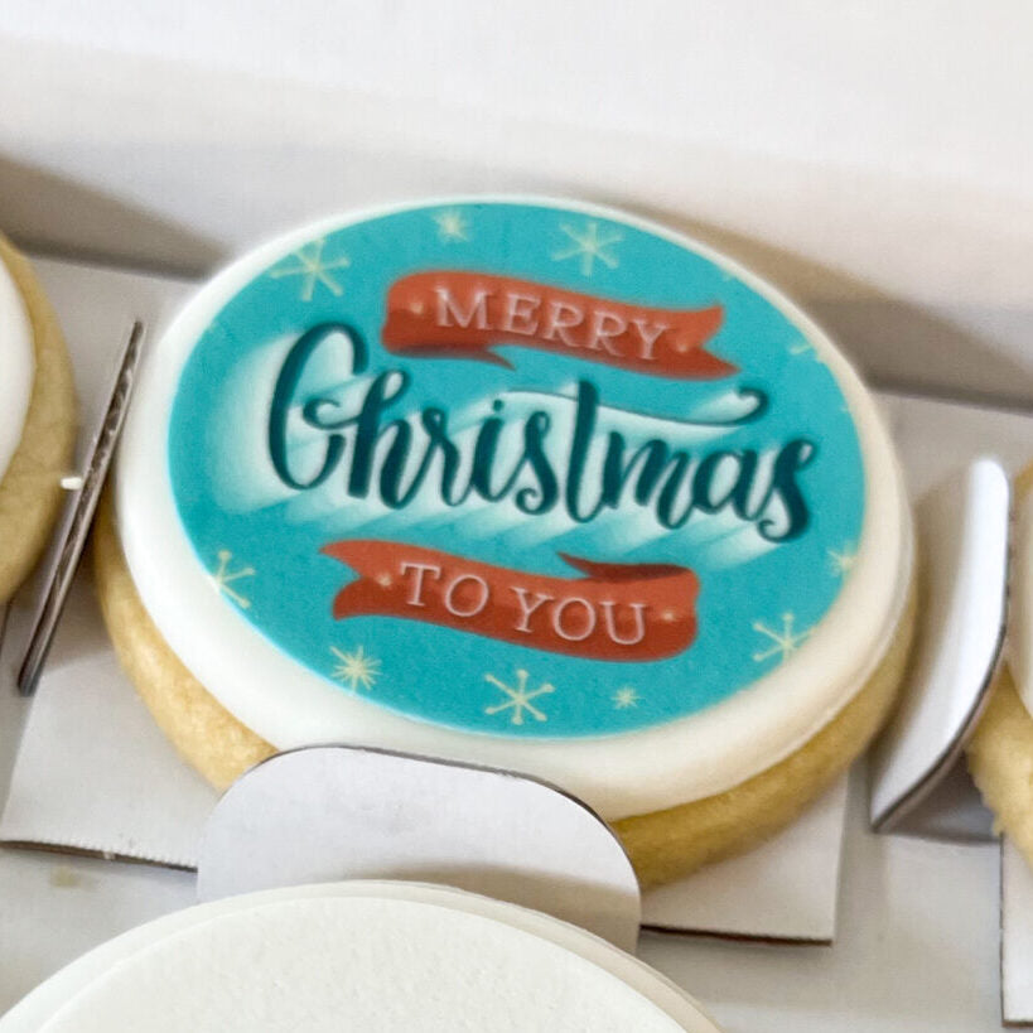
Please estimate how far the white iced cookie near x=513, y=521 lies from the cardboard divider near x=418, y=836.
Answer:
30 mm
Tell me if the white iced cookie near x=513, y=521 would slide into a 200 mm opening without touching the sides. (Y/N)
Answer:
Y
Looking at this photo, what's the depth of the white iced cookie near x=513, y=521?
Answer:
195 mm
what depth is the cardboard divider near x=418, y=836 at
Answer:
182 mm
